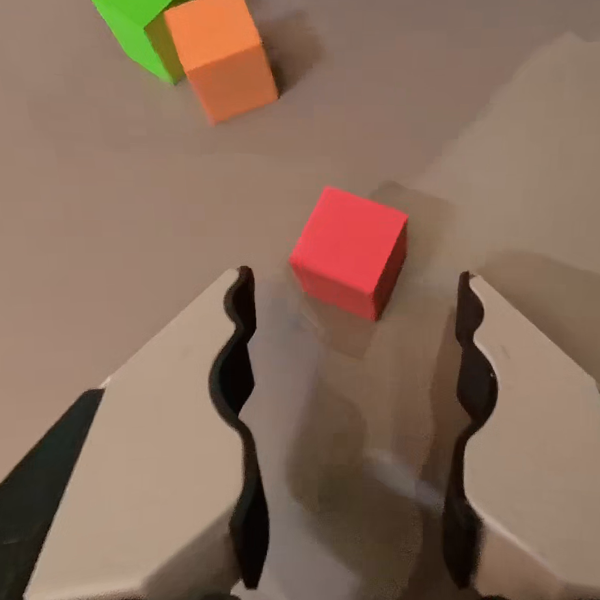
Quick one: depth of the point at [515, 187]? 166 millimetres
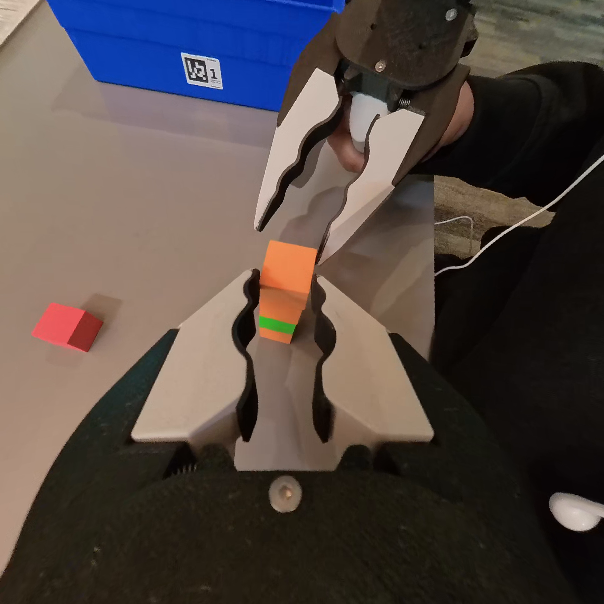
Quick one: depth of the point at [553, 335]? 158 millimetres
